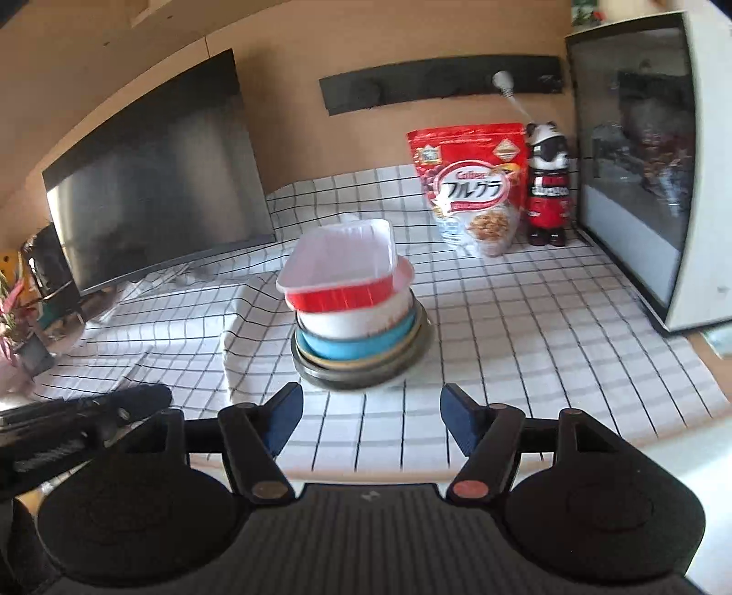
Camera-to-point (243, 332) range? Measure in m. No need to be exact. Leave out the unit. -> 0.56
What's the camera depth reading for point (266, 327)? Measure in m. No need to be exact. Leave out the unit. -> 0.58
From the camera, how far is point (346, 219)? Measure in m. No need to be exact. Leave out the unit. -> 0.71
